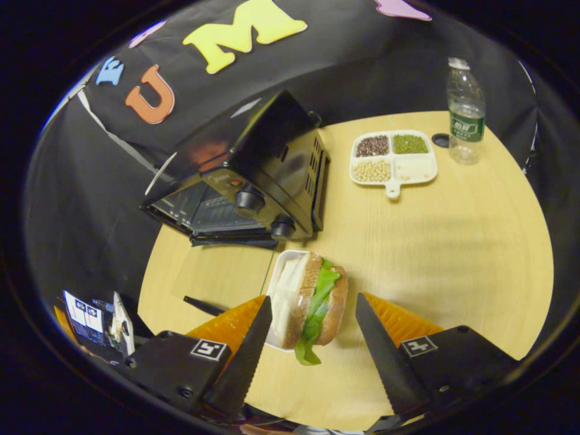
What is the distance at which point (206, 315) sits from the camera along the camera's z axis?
350mm

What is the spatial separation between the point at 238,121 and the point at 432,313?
0.395 metres

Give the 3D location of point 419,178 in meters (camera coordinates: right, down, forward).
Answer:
(0.211, -0.075, 0.264)

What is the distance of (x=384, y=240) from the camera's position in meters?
0.255

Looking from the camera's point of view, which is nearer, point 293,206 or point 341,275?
point 341,275

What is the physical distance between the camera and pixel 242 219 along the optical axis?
364 millimetres

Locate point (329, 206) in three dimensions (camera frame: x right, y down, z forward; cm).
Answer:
(7.0, -2.3, 34.0)

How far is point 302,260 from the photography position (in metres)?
0.182

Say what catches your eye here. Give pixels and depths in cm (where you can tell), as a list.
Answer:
- sandwich (311, 299): 15.6 cm
- water bottle (465, 112)
- white plate (284, 266)
- oven (260, 175): 20.8 cm

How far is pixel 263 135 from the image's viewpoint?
8.61 inches

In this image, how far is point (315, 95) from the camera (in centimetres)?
47.3

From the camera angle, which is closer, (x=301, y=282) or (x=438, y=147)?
(x=301, y=282)

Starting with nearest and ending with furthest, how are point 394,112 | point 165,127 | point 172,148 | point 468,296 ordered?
point 468,296 → point 394,112 → point 165,127 → point 172,148

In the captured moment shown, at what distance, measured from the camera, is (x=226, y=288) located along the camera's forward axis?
0.356 meters

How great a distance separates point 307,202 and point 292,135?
120 millimetres

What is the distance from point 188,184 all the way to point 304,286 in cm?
19.6

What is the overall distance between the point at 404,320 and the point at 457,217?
23.0 cm

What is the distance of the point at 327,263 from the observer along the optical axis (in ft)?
0.578
